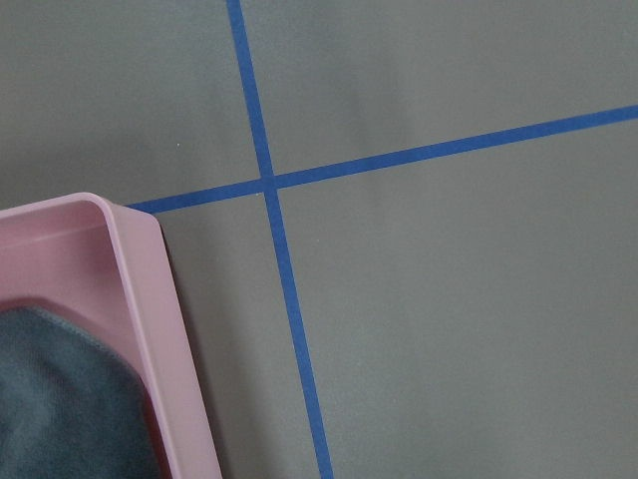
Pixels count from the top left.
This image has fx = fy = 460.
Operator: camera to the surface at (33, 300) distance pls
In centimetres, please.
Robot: ~34.7 centimetres
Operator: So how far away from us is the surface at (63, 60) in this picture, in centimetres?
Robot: ~33.8 centimetres
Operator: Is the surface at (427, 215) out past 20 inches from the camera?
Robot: No
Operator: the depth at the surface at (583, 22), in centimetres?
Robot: ~34.4 centimetres
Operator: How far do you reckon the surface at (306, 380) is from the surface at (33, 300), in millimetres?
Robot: ~215 millimetres
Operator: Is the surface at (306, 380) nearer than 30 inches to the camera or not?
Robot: Yes
